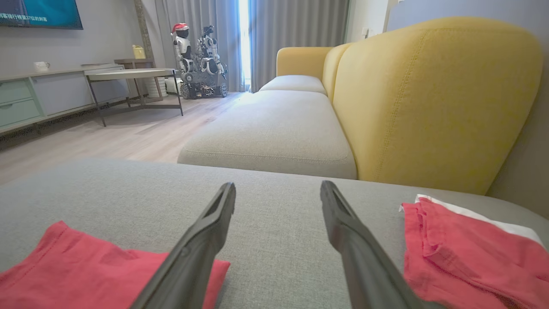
**How long would a straight line from the surface at 184,55 to the surface at 52,81 be? Reply in plain English.**
Measured in 3D, the distance from the surface at 184,55 to the surface at 52,81 is 195.0 cm.

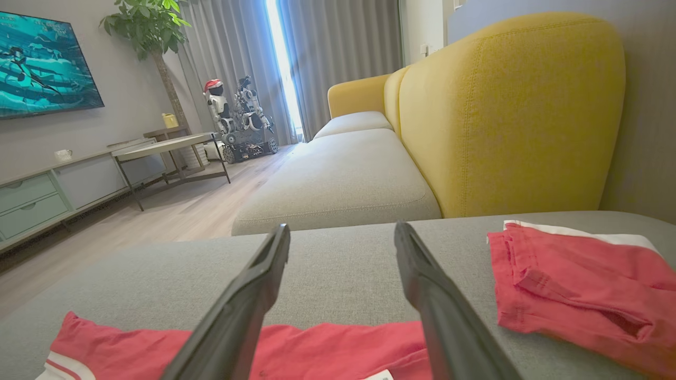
**How long would a straight line from the surface at 542,118 to the surface at 88,93 be? Reply in plain English.**
Measured in 3D, the distance from the surface at 542,118 to the surface at 88,93 is 328.1 cm.

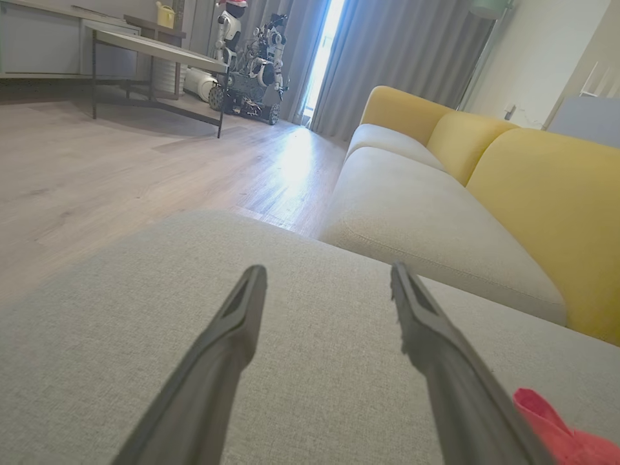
**How long would a straight line from the surface at 260,74 to the surface at 341,281 be? Reply in plain English.**
Measured in 3D, the distance from the surface at 260,74 to the surface at 341,281 is 325.8 cm.

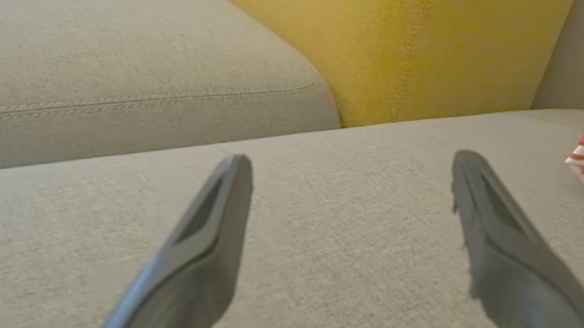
**How long would a straight line from the surface at 502,157 to the surface at 424,106 be? Reply in plain English.**
Measured in 3D, the distance from the surface at 502,157 to the surface at 424,106 is 24.4 cm.

